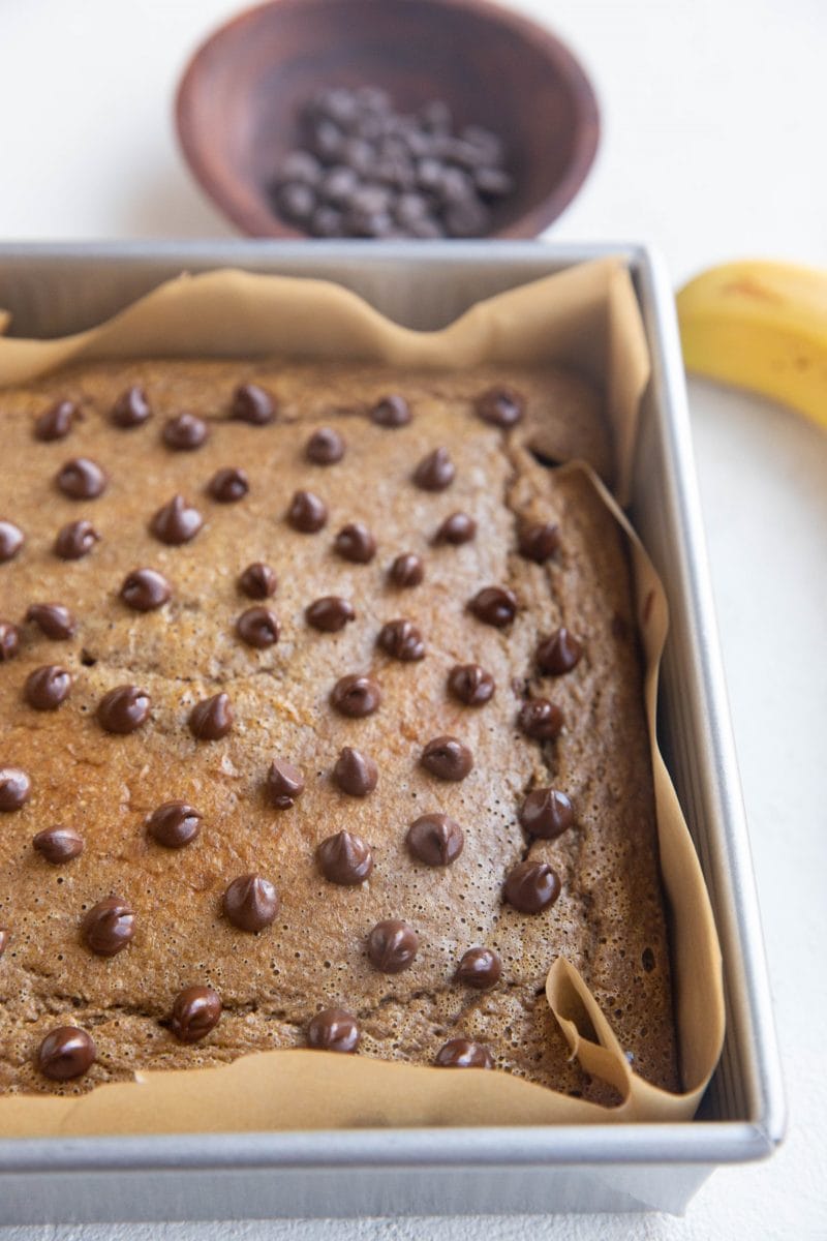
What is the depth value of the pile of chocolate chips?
The pile of chocolate chips sits about 59 centimeters away.
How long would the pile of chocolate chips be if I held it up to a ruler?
7 centimeters, roughly.
